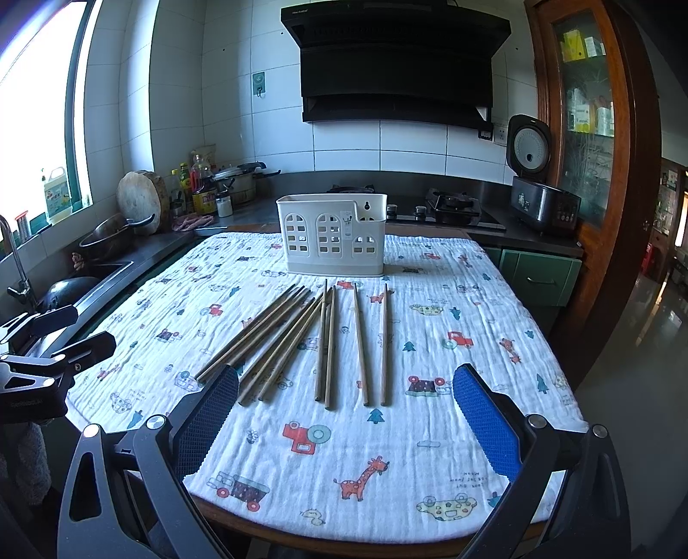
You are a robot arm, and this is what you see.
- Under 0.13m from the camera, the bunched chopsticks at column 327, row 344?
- No
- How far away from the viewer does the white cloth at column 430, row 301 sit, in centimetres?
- Approx. 41.1cm
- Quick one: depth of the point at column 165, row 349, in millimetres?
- Approx. 324mm
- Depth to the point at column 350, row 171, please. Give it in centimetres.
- Approx. 121.3cm
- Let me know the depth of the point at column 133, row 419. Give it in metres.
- Approx. 0.215m
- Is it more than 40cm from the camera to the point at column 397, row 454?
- No
